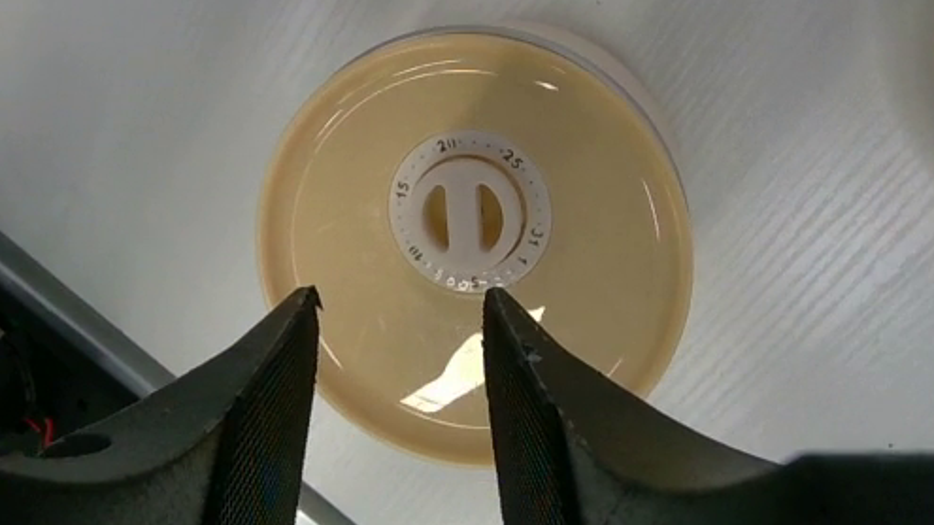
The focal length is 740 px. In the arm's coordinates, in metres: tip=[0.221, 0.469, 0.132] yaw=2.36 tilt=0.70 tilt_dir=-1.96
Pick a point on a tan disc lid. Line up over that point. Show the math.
Tan disc lid: at (463, 163)
Spot straight below the gripper: (452, 238)
Error right in the image ~ 0.001 m
Error up in the image ~ 0.020 m
Image right, in the arm's axes = (cos(yaw), sin(yaw)) = (cos(2.36), sin(2.36)) = (-0.710, 0.704)
Image up, in the arm's axes = (-sin(yaw), cos(yaw)) = (-0.704, -0.710)
Move = error right * image right + error up * image up = 0.001 * (-0.710, 0.704) + 0.020 * (-0.704, -0.710) = (-0.015, -0.013) m
Target = tip + move = (0.221, 0.469) + (-0.015, -0.013) = (0.206, 0.456) m
Distance to move = sqrt((-0.015)**2 + (-0.013)**2) = 0.01985 m
Lined up already (within 0.02 m)? 0.01985 < 0.02, so yes
